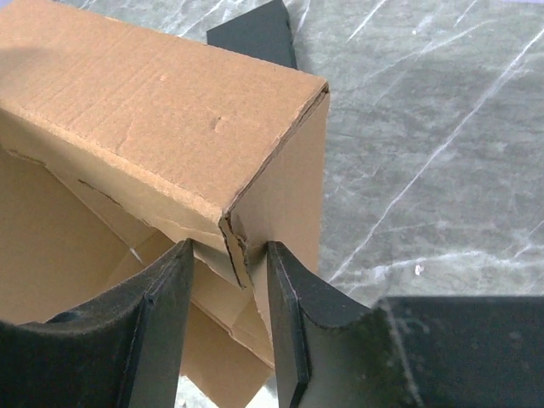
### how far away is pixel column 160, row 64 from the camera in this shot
About 14.4 cm from the camera.

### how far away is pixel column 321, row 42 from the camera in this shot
About 41.1 cm from the camera.

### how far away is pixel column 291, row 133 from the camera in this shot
About 12.3 cm from the camera.

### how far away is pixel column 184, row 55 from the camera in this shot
About 14.5 cm from the camera.

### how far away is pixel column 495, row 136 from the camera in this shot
About 32.2 cm from the camera.

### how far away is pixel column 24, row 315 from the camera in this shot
About 23.7 cm from the camera.

